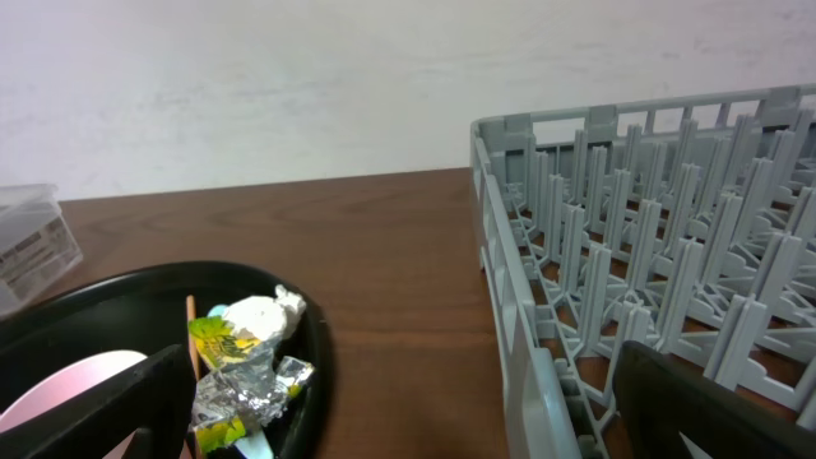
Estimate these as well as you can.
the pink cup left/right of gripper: left
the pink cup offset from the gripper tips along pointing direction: 0.099 m
